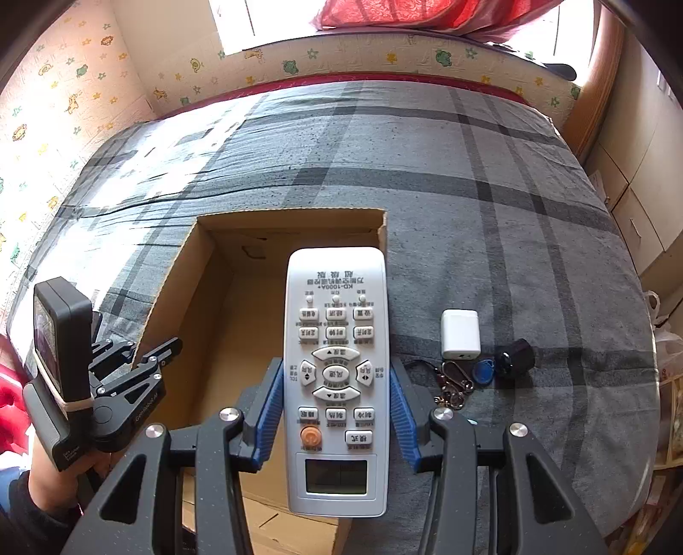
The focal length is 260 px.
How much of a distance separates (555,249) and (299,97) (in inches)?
30.71

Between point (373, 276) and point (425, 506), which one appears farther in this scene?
point (425, 506)

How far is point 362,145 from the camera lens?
0.471m

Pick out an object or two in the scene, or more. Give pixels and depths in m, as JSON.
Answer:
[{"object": "white remote control", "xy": [336, 366], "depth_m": 0.109}, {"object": "open cardboard box", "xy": [205, 324], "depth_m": 0.296}, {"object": "blue tag", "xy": [484, 372], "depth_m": 0.247}, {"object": "small black cylinder", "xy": [515, 357], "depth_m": 0.223}, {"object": "white charger", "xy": [459, 333], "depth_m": 0.255}]

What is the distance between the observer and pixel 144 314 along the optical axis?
1.133 feet

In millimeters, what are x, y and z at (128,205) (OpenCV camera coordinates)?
(-580, -252, 529)

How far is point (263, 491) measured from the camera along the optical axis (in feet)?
0.707

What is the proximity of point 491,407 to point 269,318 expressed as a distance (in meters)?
0.279

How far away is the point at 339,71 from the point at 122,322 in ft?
4.136

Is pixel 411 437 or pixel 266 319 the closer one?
pixel 411 437

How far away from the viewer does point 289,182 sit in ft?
1.433

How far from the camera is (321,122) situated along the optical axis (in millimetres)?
542

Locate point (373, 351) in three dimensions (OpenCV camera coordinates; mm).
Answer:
(16, 24, 111)

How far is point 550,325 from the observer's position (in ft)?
0.826

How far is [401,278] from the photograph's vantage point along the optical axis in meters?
0.318

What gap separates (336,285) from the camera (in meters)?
0.120

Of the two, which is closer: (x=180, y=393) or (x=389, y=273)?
(x=180, y=393)

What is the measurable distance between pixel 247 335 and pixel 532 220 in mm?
470
